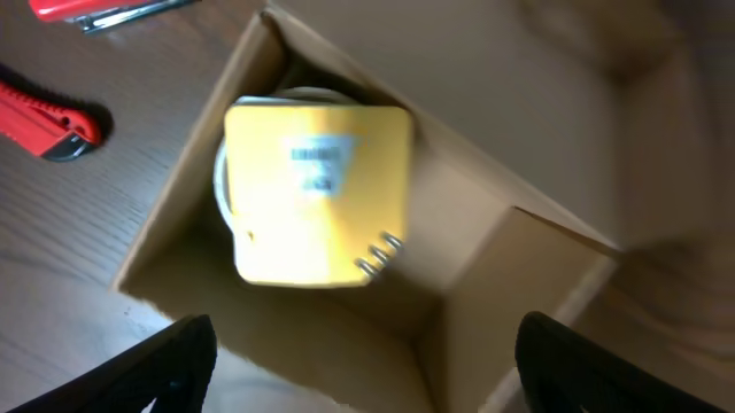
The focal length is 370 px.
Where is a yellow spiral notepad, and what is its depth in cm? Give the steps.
Position in the image: (317, 156)
Opposite edges: (318, 106), (318, 286)
Span in the image = 286 − 106 = 180 px
Real span ≈ 8.2 cm
Depth = focal length × real span / span in the image = 370 × 8.2 / 180 = 16.9 cm
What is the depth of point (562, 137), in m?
0.190
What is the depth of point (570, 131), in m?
0.196
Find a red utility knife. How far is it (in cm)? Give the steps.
Position in the image: (52, 130)
Opposite edges: (35, 153), (52, 105)
Span in the image = √((52 − 35)² + (153 − 105)²) = 51 px
Real span ≈ 3.1 cm
Depth = focal length × real span / span in the image = 370 × 3.1 / 51 = 22.5 cm
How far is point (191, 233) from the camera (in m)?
0.239
